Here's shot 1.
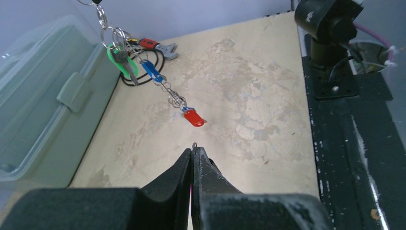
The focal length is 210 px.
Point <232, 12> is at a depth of 66.4 cm.
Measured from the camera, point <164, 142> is 45.1 cm away.
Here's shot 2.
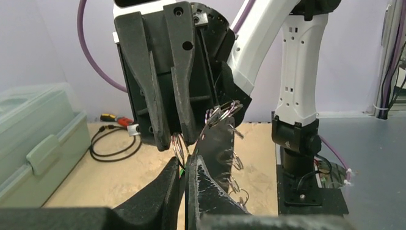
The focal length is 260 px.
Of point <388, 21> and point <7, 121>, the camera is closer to point <7, 121>.
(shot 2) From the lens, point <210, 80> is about 21.4 cm away.
